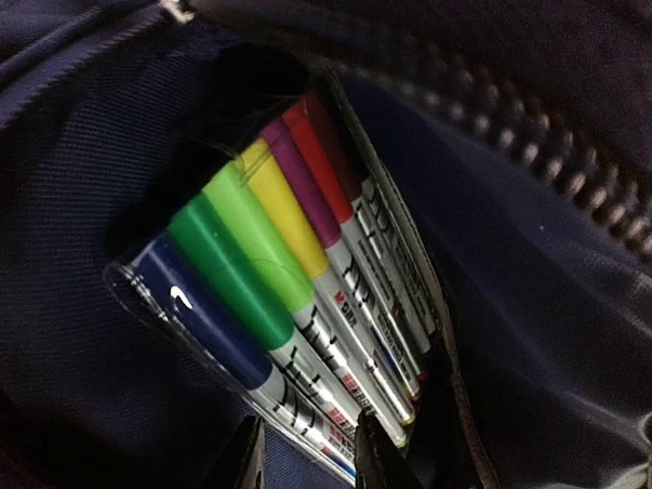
From the surface at [381, 435] to the surface at [254, 437] it is 3 cm.
The difference in camera distance, the surface at [362, 439] minus the surface at [407, 472], is 2 cm.
The surface at [381, 435] appears at a camera distance of 8 cm.
